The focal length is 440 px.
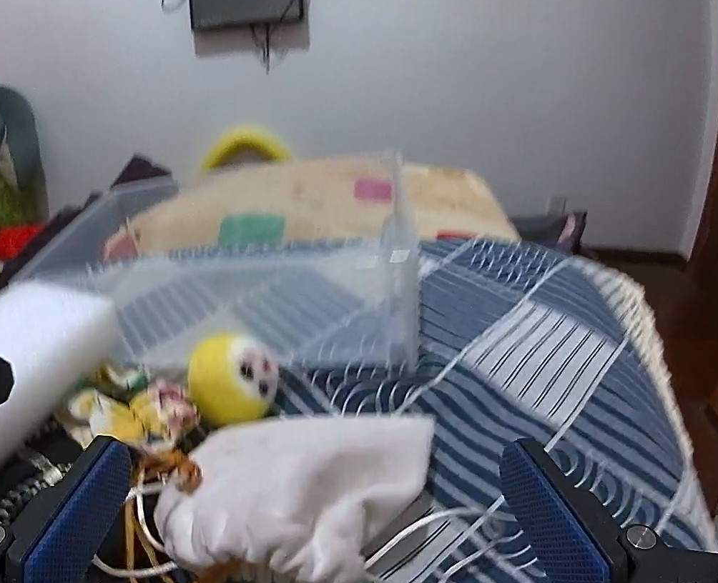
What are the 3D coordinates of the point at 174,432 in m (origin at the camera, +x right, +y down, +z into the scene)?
(-0.081, 0.062, 0.177)

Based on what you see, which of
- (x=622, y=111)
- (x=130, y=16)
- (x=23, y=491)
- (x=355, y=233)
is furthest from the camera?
(x=622, y=111)

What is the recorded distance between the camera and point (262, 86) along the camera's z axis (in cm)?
146.2

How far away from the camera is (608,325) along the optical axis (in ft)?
0.860

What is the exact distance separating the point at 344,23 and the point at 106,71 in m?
0.915

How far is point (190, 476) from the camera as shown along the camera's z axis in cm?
14.2

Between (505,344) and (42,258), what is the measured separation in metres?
0.313

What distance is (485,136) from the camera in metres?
1.603

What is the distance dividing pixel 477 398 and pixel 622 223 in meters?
2.024

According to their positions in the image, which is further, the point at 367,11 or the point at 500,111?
the point at 500,111

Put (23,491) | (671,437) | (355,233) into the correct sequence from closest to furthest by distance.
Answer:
(23,491), (671,437), (355,233)

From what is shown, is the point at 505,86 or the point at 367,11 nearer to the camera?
the point at 367,11

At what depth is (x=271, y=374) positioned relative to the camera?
218 mm

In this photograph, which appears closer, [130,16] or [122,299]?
[122,299]

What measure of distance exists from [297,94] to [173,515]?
1.585 meters

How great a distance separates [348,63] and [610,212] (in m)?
1.310

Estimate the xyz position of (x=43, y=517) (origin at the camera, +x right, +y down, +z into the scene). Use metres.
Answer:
(-0.062, 0.045, 0.063)

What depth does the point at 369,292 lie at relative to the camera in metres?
0.216

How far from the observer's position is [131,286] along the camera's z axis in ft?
0.715

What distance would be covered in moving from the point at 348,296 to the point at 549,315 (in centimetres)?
13.8

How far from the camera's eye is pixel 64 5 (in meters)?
1.170

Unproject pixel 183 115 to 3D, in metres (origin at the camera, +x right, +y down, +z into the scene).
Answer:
(-0.642, -0.677, 1.482)

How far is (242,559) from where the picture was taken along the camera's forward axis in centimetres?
11.2
